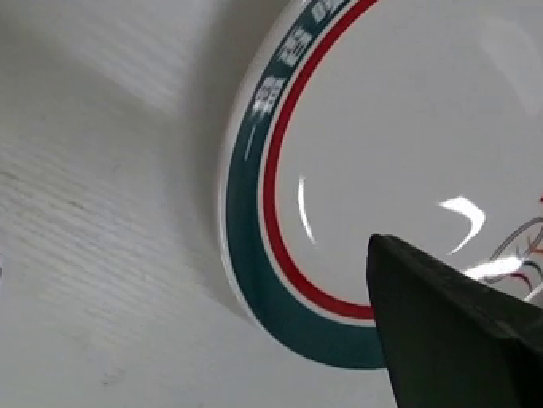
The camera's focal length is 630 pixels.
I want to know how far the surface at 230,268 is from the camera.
19.8 centimetres

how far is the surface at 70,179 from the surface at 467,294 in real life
11.7 centimetres

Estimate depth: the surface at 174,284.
21.2 centimetres

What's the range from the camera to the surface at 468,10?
20.8 centimetres

